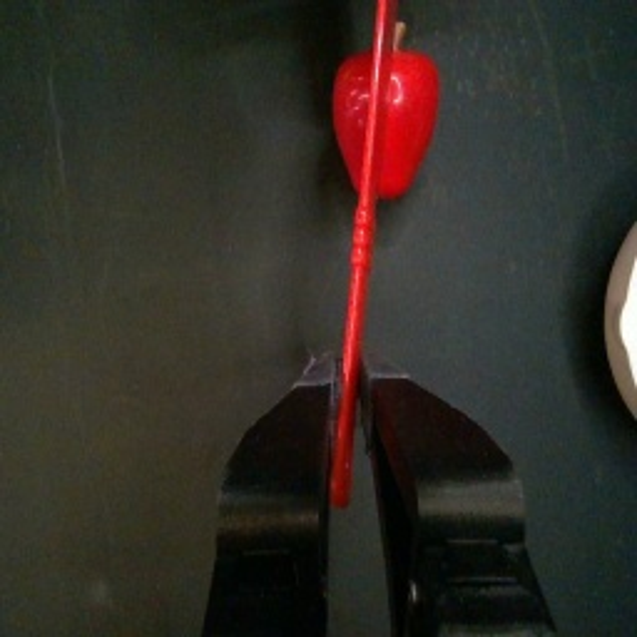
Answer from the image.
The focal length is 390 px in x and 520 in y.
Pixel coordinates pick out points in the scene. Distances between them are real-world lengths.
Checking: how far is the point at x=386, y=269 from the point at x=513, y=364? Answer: Roughly 0.086m in a straight line.
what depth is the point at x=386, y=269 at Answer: I'd say 0.234m.
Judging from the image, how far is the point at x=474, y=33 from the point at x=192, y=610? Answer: Looks like 0.311m.
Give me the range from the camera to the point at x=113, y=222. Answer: The depth is 0.239m.
